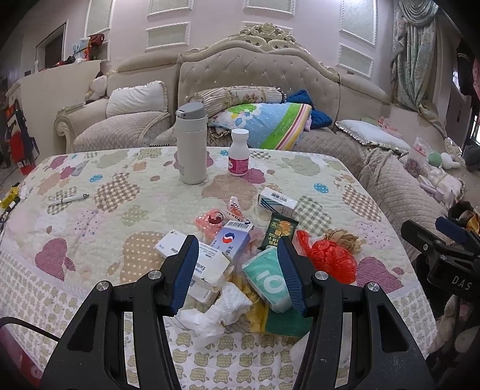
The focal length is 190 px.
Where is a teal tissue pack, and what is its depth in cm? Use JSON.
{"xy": [268, 278], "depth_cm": 19.3}
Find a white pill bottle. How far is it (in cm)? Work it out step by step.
Pixel: (238, 156)
Edges: (238, 176), (240, 128)
Span in pixels = √((240 − 238)² + (176 − 128)²) = 48 px
Physical span ≈ 11.2 cm
Distance from the camera = focal length × physical span ÷ span in pixels = 190 × 11.2 ÷ 48 = 44.3 cm
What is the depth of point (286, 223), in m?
0.313
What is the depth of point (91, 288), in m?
0.185
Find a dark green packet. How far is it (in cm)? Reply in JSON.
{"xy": [277, 231], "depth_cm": 29.8}
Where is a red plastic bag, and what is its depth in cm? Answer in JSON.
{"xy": [329, 257], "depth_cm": 22.2}
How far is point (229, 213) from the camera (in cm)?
31.2
